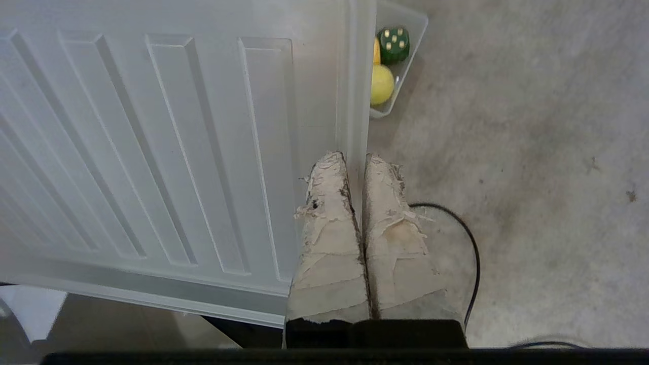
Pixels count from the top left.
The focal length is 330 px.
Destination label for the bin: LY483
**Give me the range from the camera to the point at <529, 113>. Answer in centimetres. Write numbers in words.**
fifty-six centimetres

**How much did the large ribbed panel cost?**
I can't tell its price from the photo.

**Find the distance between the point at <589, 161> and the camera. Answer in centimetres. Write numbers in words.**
fifty-six centimetres

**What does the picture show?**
A gripper with worn, taped fingers is over the edge of a large pale ribbed plastic object, beside a small clear container holding green and yellow items on a grey floor.

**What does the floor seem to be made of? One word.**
Concrete

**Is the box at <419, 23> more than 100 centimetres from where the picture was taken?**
no

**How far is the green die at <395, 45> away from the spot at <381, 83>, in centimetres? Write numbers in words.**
seven centimetres

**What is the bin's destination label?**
The bin's destination label is LY483.

